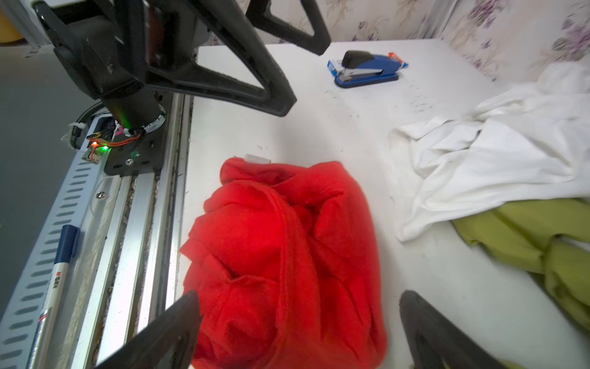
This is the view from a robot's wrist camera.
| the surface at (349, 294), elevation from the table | 0.065 meters. |
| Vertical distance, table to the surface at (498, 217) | 0.055 meters. |
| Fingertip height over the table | 0.141 meters. |
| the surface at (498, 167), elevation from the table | 0.079 meters. |
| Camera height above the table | 0.247 meters. |
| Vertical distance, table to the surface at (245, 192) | 0.118 meters. |
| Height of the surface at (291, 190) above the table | 0.110 meters. |
